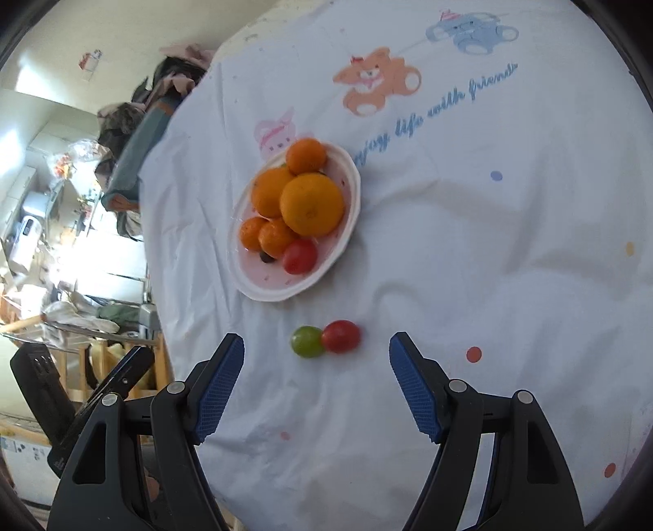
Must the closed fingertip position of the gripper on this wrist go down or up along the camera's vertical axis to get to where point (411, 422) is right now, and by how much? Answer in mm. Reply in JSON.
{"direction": "down", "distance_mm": 77}

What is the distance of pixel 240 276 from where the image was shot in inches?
11.85

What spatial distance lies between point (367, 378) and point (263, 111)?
17.28 inches

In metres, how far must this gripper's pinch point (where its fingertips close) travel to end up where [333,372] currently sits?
0.106

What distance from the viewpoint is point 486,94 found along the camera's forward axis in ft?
0.503

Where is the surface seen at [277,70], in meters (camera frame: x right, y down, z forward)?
(-0.079, -0.406, 0.385)

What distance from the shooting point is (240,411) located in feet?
0.871

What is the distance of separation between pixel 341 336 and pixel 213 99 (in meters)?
0.643

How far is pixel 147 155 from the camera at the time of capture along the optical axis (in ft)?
1.682

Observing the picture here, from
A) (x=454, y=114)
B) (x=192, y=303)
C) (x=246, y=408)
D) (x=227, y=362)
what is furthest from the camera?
(x=192, y=303)

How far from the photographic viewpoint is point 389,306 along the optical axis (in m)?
0.194

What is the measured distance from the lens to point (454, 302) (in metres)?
0.160

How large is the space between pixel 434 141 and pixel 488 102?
2.96 inches

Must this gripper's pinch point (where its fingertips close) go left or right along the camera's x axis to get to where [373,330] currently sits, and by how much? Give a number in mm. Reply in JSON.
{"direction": "right", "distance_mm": 46}

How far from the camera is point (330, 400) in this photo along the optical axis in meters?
0.211

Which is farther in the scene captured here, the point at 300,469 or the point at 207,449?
the point at 207,449

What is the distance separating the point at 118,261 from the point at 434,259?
280.9 cm

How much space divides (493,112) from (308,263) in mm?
236

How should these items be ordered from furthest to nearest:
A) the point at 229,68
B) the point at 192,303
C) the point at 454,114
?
the point at 229,68 → the point at 192,303 → the point at 454,114

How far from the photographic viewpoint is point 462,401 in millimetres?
63

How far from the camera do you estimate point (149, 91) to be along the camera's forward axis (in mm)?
828

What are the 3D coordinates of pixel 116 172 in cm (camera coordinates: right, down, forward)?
(-48.5, -24.1, 43.1)

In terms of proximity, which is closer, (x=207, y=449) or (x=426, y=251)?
(x=426, y=251)

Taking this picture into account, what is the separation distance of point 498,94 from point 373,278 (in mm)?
223

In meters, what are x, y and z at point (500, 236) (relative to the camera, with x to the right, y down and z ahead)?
(0.133, -0.025, 0.146)

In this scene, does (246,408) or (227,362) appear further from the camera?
(246,408)

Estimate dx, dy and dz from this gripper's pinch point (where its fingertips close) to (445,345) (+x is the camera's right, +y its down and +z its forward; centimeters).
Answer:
(9.0, 1.5, 2.6)
